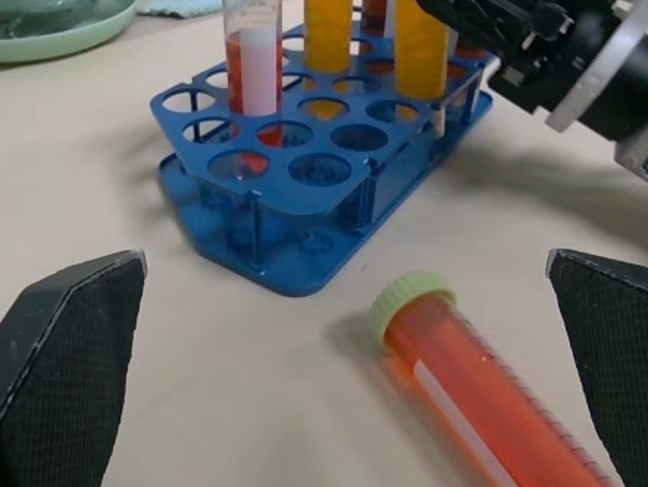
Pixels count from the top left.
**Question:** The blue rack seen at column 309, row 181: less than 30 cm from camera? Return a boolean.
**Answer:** true

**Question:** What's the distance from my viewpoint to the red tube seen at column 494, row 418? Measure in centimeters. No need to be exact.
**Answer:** 18 cm, roughly.

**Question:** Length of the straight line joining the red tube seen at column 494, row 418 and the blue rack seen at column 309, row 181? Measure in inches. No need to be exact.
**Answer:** Best guess: 5 in.

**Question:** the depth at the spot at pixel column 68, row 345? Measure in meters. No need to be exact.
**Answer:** Roughly 0.07 m.

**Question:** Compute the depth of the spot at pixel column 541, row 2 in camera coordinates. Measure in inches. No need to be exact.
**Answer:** Roughly 10 in from the viewpoint.

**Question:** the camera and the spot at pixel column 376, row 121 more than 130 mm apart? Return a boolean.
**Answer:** true

